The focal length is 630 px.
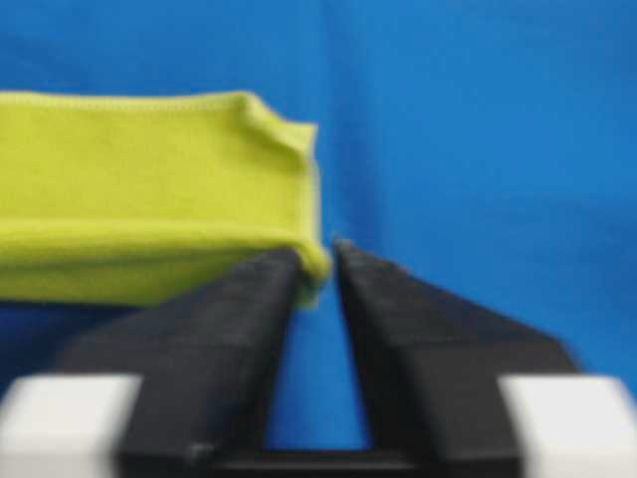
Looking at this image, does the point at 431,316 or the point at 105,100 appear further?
the point at 105,100

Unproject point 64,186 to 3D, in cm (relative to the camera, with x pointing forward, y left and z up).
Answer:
(23.2, 8.9, 1.8)

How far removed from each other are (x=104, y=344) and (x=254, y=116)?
17.7cm

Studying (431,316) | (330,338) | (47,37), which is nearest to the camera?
(431,316)

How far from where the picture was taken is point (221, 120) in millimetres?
252

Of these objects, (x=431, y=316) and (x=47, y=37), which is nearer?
(x=431, y=316)

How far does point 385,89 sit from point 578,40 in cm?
10.5

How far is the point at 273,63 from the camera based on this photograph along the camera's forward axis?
28.0 cm

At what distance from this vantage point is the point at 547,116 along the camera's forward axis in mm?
282

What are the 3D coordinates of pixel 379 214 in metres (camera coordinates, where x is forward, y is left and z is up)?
(0.250, -0.028, 0.008)

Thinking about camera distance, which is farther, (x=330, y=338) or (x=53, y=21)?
(x=53, y=21)

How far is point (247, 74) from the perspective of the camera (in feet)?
0.906

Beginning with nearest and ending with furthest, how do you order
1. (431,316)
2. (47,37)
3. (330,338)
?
(431,316) < (330,338) < (47,37)

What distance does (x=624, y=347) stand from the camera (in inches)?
9.22

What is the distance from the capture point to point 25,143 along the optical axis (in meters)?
0.238

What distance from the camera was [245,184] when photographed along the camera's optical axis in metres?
0.241

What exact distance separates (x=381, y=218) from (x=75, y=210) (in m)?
0.115

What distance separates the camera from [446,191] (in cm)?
25.8

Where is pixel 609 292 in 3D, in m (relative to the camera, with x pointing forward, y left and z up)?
(0.244, -0.117, -0.022)

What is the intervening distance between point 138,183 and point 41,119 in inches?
1.90

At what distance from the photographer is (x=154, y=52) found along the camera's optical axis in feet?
0.907

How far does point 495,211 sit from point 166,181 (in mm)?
130
